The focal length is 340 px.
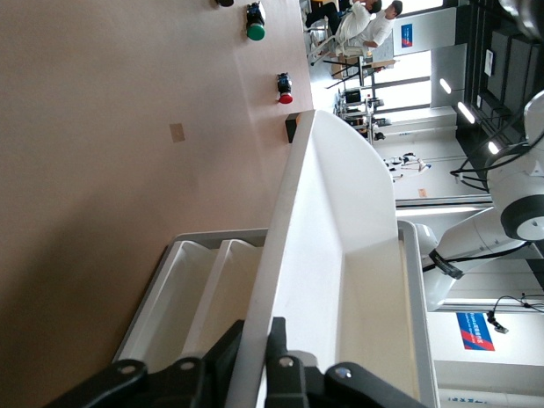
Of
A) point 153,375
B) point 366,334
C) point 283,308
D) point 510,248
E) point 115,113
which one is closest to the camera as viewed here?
point 153,375

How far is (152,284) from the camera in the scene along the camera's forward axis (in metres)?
0.385

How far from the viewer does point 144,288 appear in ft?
1.243

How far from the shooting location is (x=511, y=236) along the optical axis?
0.621m

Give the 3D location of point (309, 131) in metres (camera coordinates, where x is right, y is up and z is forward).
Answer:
(0.027, 0.051, 0.239)

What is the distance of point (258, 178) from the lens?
0.749 m

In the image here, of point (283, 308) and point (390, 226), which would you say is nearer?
point (283, 308)

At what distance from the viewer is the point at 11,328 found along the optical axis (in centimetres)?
24.5

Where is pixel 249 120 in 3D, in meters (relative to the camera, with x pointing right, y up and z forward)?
(-0.048, 0.175, 0.713)

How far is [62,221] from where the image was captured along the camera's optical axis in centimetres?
29.0

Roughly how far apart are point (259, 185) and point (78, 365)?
512 mm

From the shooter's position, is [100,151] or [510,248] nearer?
[100,151]

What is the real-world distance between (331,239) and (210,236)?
15.4 cm

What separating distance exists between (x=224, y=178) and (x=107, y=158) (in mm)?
258

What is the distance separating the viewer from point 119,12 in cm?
37.3

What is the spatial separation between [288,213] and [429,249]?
2.571 ft

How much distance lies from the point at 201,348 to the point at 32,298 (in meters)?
0.145

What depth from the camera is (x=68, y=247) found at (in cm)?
29.3

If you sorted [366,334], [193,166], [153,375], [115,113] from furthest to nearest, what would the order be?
[193,166] → [115,113] → [366,334] → [153,375]

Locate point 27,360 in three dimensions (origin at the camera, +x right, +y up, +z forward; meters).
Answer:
(-0.182, -0.117, 0.254)

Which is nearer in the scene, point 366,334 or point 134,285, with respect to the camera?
point 366,334

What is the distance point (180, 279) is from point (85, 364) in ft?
0.423

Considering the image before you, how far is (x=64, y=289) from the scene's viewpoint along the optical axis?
287 millimetres
